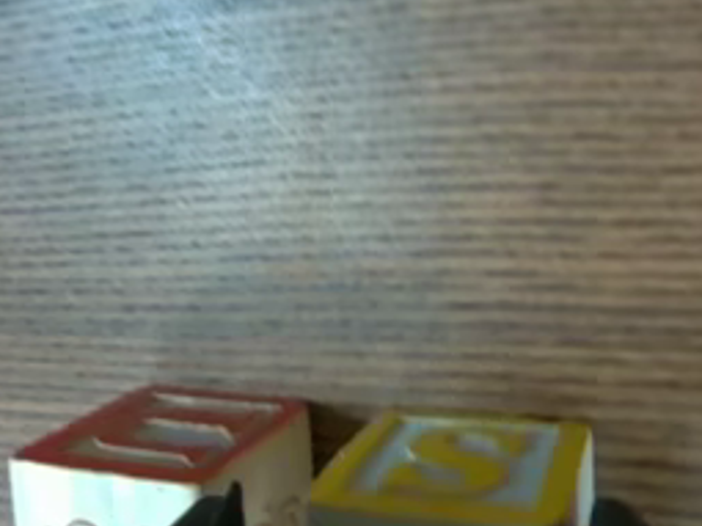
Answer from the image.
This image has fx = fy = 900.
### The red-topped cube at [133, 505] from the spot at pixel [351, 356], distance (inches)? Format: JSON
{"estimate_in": 1.4}

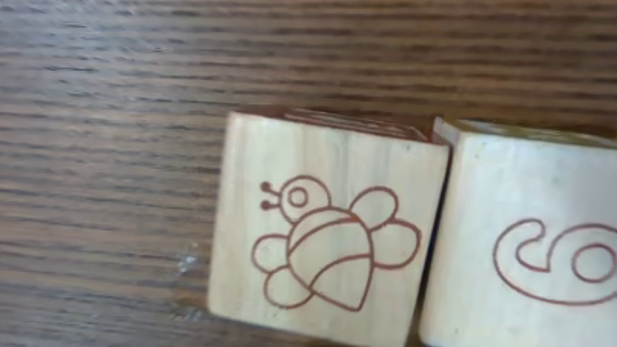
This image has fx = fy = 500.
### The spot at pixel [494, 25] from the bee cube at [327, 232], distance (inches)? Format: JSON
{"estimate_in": 2.0}

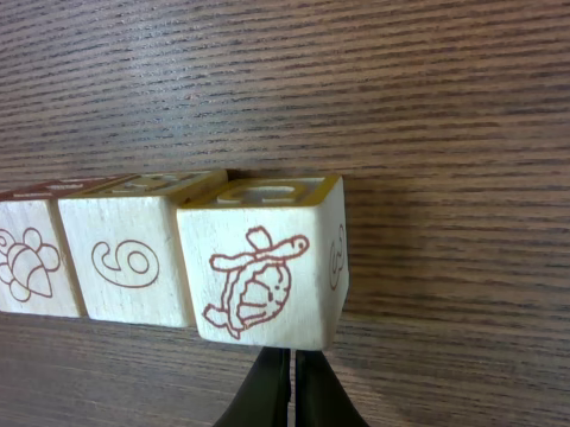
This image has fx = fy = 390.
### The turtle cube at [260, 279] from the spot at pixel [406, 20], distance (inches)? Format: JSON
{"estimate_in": 2.5}

